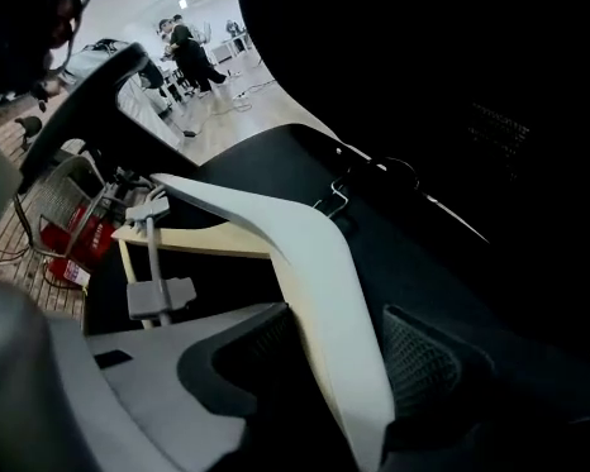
The point at 312,123 from the point at 217,79, distance? Measure in meters. Number only. -> 2.96
Tell me which of the point at 217,79 and the point at 242,122 is more distant from the lens. -> point at 217,79
Am I right that the point at 312,123 is closer to the camera than the point at 252,103, or not? -> Yes
Length of the straight line joining the point at 252,103 and the point at 242,122? Measure in meters. Number only. -> 0.36
